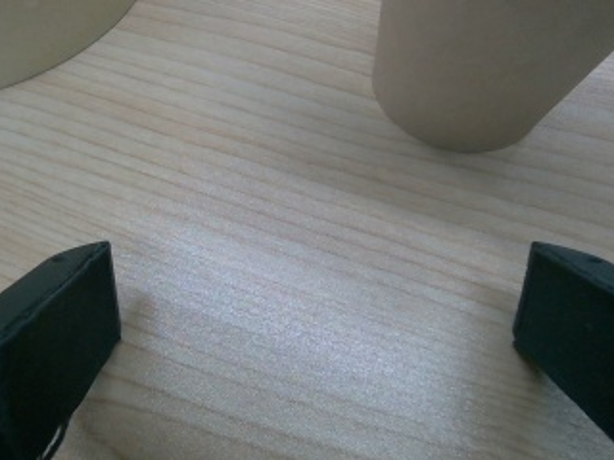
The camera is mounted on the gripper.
Question: please estimate depth for the surface at [476, 301]
Report lengths in inches.
Answer: approximately 4.1 inches

Question: Depth reading at the surface at [229, 98] (inches)?
Answer: approximately 5.1 inches

Question: the surface at [486, 361] further than 9 inches from cam
(yes/no)
Answer: no

Question: Find the distance between the surface at [501, 357] and the surface at [81, 58]. Report lengths in inches.
Answer: approximately 6.0 inches

Question: If you stretched a string from the surface at [229, 98] straight to the surface at [576, 259], how long would it be (inches)?
Answer: approximately 3.9 inches

Question: From the surface at [476, 301], how far is the surface at [238, 263] (inches)?
Answer: approximately 2.3 inches

Question: Give me the depth of the surface at [501, 357]. Report lengths in inches.
Answer: approximately 3.9 inches

